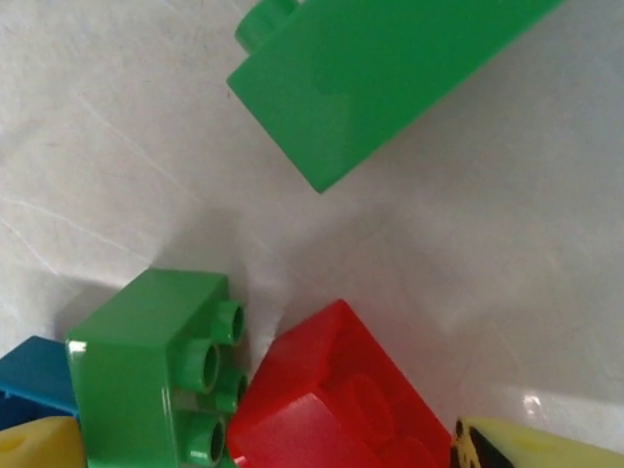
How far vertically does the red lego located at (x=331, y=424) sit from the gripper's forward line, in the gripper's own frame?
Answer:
up by 1.3 cm
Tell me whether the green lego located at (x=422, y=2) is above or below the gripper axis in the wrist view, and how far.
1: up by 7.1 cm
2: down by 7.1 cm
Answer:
1
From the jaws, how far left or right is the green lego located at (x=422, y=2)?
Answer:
right by 1.7 cm
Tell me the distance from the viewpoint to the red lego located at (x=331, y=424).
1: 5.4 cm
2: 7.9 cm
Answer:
2
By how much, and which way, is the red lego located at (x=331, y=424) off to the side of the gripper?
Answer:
right by 1.0 cm
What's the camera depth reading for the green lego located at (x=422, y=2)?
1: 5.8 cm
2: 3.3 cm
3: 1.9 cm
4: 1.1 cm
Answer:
1
